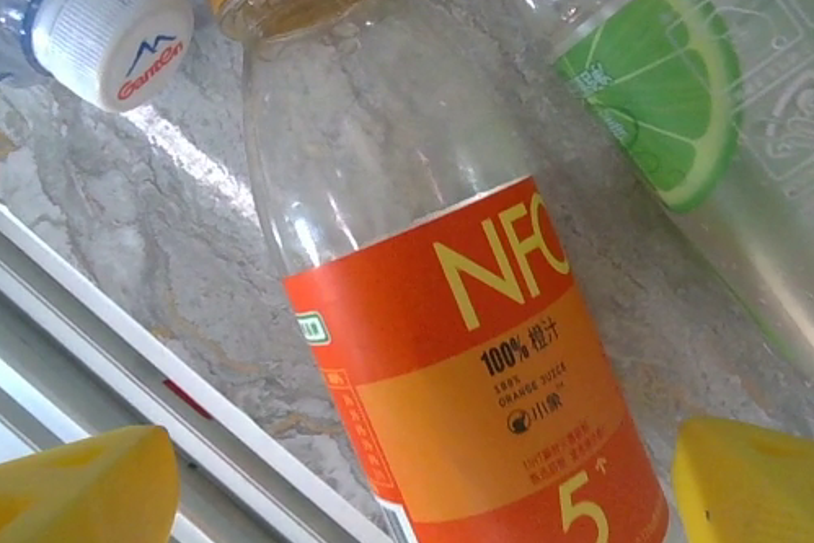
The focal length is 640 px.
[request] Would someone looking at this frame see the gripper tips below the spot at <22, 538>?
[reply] No.
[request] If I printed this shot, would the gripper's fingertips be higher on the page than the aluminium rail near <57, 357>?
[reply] No.
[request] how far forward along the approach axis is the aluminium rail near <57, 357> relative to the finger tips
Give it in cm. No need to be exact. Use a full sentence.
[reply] The along-axis distance from the fingertips to the aluminium rail near <57, 357> works out to 9 centimetres.
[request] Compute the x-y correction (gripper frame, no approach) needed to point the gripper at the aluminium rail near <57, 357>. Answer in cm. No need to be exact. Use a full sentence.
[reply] To center the aluminium rail near <57, 357> on the tool axis, the gripper moves 11 centimetres to the left and 5 centimetres down.
